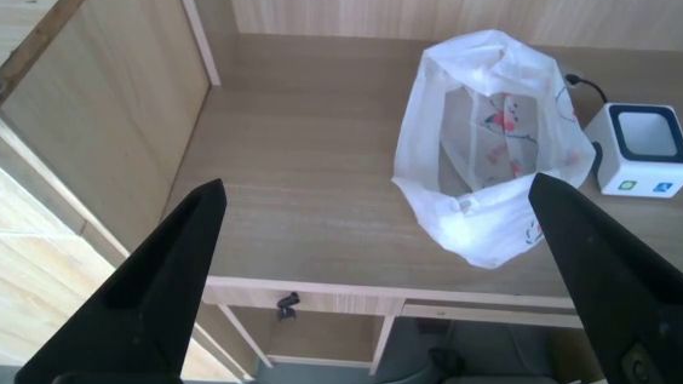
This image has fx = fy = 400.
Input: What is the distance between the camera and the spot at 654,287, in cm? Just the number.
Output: 8.3
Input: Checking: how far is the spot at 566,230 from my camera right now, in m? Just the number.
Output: 0.107
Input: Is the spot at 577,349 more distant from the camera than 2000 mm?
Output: nope
